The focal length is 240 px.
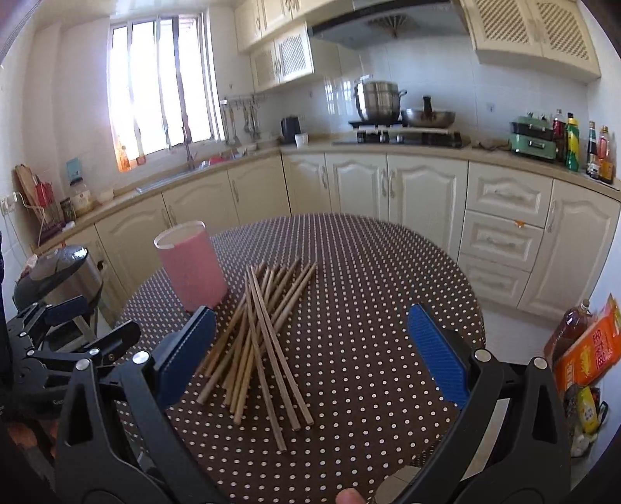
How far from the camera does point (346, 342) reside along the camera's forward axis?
0.239 m

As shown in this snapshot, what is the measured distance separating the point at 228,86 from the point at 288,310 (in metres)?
2.117

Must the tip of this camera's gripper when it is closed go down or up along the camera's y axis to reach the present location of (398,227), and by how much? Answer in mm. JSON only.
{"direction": "up", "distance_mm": 60}

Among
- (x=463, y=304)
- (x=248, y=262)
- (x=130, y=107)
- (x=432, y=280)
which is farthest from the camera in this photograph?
(x=130, y=107)

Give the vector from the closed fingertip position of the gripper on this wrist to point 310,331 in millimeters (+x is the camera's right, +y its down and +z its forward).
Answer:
(-2, 70, 133)

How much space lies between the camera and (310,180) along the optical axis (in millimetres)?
1513

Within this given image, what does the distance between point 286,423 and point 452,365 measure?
16.3cm

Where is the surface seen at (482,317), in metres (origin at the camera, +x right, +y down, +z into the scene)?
(0.211, 0.097, 0.229)

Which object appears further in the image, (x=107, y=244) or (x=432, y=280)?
(x=107, y=244)

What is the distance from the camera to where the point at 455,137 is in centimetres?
101.1

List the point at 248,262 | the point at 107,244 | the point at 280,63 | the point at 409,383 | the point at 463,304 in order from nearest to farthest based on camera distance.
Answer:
1. the point at 409,383
2. the point at 463,304
3. the point at 248,262
4. the point at 107,244
5. the point at 280,63

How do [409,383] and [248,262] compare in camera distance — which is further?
[248,262]

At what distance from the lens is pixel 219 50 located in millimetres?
1499

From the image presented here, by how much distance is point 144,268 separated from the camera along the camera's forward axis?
109.1 centimetres

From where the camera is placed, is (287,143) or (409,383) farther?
(287,143)

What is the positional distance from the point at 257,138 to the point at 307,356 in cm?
212.5

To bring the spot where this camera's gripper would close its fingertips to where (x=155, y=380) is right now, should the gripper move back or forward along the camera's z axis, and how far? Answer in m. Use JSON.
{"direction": "back", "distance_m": 0.074}

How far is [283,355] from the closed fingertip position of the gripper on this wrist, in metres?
0.128

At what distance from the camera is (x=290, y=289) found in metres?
0.327

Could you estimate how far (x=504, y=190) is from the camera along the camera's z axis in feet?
2.417

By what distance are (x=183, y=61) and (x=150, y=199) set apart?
1404 millimetres

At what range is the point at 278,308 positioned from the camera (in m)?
0.296

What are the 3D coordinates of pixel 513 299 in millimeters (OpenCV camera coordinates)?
(1007, 299, 845)

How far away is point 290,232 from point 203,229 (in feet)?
0.784

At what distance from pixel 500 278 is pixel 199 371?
122.9 cm

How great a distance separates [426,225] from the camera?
108.7cm

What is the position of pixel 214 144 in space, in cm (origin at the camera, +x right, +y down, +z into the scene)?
(-81.3, -78.7, 176.9)
